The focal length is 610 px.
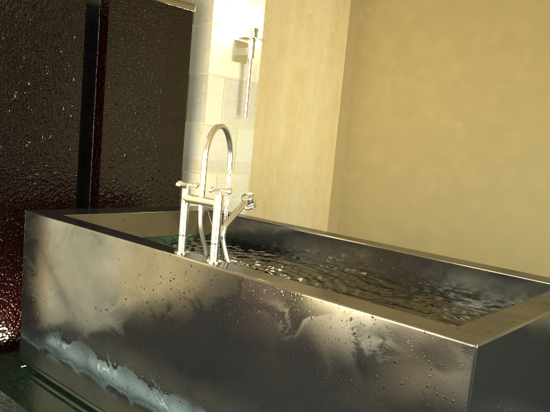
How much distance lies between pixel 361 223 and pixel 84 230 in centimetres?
348

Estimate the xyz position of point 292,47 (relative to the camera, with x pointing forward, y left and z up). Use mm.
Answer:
(4873, -136, 1261)

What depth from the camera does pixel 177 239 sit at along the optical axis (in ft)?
9.87

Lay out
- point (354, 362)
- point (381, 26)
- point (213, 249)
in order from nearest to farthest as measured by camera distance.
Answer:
point (354, 362), point (213, 249), point (381, 26)

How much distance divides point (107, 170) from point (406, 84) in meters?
2.88

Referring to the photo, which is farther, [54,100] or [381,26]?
[381,26]

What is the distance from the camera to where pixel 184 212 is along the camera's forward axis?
209cm

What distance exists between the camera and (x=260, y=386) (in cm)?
182

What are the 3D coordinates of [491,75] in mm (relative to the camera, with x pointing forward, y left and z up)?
(4754, -1666, 1005)

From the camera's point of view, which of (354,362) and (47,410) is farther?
(47,410)

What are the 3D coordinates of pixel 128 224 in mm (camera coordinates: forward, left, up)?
(2964, 716, -91)

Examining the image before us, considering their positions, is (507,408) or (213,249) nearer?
(507,408)

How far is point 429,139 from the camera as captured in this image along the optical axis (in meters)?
5.10

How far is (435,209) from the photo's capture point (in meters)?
5.08

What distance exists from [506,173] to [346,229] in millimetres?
1534

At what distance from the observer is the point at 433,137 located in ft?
16.7

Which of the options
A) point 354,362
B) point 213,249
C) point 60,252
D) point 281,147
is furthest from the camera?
point 281,147

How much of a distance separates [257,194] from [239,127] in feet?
2.73

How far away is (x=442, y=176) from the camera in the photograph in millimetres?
5035

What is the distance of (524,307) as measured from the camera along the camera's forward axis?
179cm

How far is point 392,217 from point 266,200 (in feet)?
3.88

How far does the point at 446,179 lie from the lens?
16.4 ft

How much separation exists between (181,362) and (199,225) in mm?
472
